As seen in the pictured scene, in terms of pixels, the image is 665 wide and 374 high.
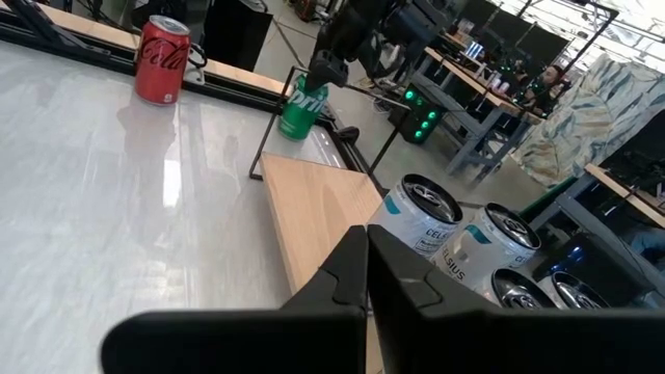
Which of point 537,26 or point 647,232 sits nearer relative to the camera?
point 647,232

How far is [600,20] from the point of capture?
3521 millimetres

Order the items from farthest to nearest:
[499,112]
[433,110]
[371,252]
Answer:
[433,110]
[499,112]
[371,252]

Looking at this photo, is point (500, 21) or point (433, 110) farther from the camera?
point (500, 21)

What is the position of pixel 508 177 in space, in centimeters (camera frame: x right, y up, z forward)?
(226.7, 9.5, 425.1)

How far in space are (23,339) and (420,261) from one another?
12.31 inches

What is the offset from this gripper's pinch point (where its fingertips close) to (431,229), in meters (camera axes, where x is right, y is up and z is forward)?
(0.062, -0.014, 0.133)

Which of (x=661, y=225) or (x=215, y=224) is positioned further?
(x=661, y=225)

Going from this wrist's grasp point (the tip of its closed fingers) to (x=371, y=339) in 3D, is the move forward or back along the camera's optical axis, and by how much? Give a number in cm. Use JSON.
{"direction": "forward", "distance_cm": 21.8}

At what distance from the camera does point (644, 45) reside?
3.553 meters

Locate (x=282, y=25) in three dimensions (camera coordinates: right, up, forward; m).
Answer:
(-0.669, 2.196, 4.610)

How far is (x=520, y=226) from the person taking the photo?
0.969ft

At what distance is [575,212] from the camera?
8.189ft

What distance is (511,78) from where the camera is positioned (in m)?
3.267

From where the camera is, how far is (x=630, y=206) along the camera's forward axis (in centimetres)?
230.5

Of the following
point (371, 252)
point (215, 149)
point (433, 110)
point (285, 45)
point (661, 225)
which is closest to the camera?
point (371, 252)

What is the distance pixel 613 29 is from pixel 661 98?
38.11 inches

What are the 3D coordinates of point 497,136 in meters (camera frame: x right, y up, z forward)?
(1.667, 0.480, 3.341)

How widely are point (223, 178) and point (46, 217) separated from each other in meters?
0.209

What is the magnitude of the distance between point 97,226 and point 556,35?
443.4cm

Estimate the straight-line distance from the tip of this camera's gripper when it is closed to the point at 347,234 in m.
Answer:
0.016

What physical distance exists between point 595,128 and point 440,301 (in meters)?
4.769

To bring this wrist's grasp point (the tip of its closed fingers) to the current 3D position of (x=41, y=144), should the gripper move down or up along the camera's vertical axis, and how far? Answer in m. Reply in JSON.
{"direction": "up", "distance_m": 0.064}

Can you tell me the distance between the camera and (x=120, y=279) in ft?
1.013

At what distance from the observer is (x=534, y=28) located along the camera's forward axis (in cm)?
367.7

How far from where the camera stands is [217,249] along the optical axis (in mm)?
386

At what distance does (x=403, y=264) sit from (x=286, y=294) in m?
0.328
